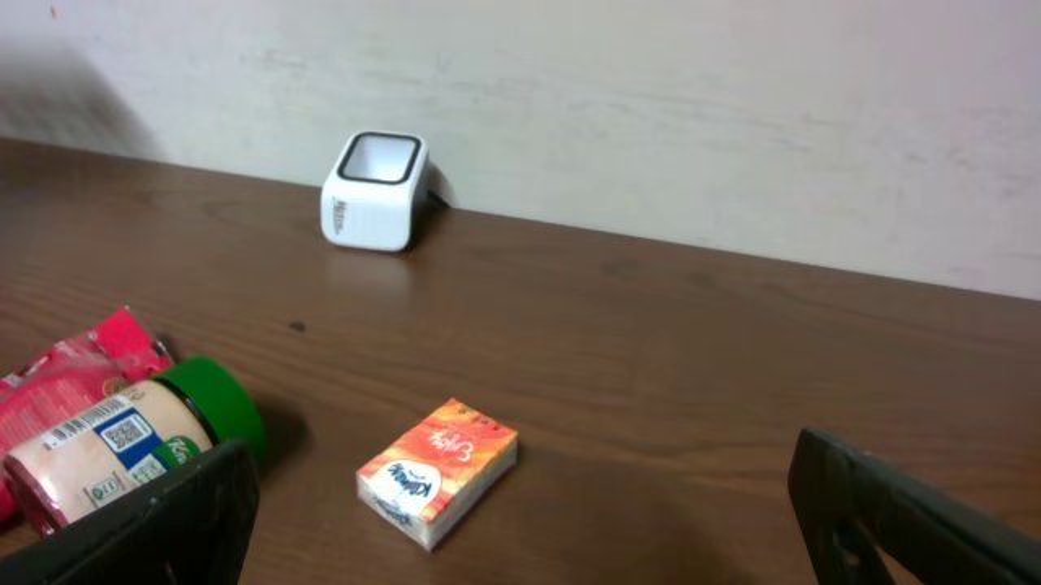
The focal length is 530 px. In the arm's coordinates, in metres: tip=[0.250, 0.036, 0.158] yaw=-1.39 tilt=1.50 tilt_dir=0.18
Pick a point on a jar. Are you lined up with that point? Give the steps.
Jar: at (113, 447)
Spot straight below the gripper: below the image
Gap right in the image ≈ -0.161 m
Gap up in the image ≈ 0.089 m
Image right, in the arm's axes = (cos(yaw), sin(yaw)) = (cos(-1.39), sin(-1.39)) = (0.180, -0.984)
Image up, in the arm's axes = (-sin(yaw), cos(yaw)) = (0.984, 0.180)
Move = gap right × image right + gap up × image up = -0.161 × (0.180, -0.984) + 0.089 × (0.984, 0.180) = (0.059, 0.174) m
Goal = tip + move = (0.250, 0.036) + (0.059, 0.174) = (0.309, 0.210) m
Distance to move = √(0.059² + 0.174²) = 0.184 m
Lined up (within 0.02 m)? 0.184 ≥ 0.02, so no
